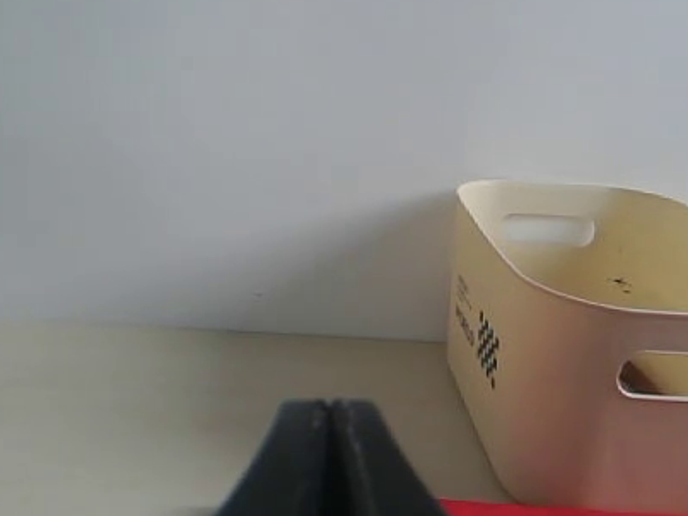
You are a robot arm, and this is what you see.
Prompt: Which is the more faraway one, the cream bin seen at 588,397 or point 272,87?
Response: point 272,87

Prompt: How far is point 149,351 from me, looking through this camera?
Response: Its depth is about 63.6 cm.

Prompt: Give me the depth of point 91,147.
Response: Approximately 60.8 cm.

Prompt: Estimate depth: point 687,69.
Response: Approximately 60.8 cm.

